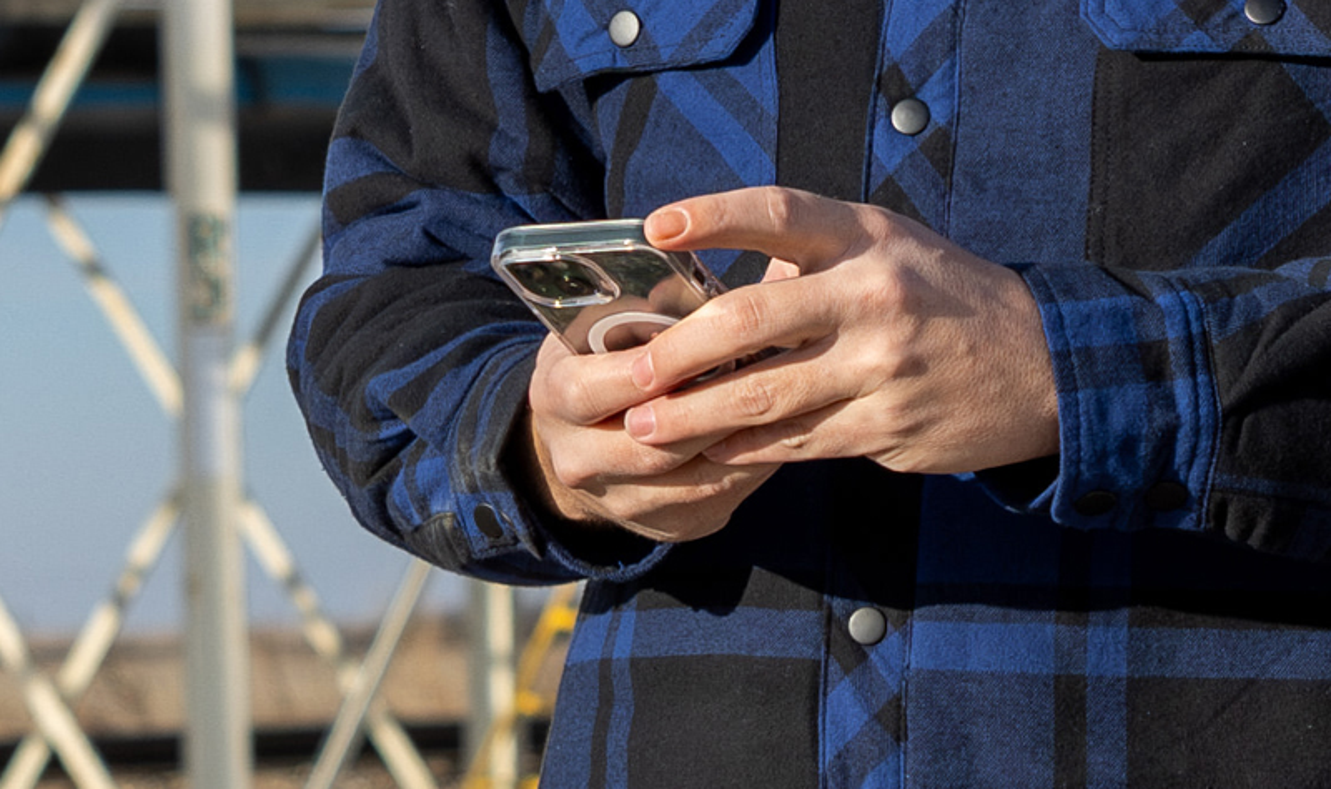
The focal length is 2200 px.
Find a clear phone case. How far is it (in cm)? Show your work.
Location: (601, 282)
Edges: (491, 260), (719, 292)
Size in the image = sqrt((719 - 491)^2 + (292 - 260)^2) = 230 px
True size ≈ 8.7 cm
Distance from the camera = focal length * true size / size in the image = 2200 * 8.7 / 230 = 83.2 cm
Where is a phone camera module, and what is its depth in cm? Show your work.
Location: (564, 282)
Edges: (508, 268), (618, 293)
Size in the image = sqrt((618 - 508)^2 + (293 - 268)^2) = 113 px
True size ≈ 4.3 cm
Distance from the camera = focal length * true size / size in the image = 2200 * 4.3 / 113 = 83.7 cm
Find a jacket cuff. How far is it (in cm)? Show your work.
Location: (1120, 405)
Edges: (1120, 278), (1120, 528)
Size in the image = 528 - 278 = 250 px
True size ≈ 9.8 cm
Distance from the camera = focal length * true size / size in the image = 2200 * 9.8 / 250 = 86.2 cm
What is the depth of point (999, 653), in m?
0.95
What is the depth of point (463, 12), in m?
1.14
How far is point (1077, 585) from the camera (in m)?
0.95
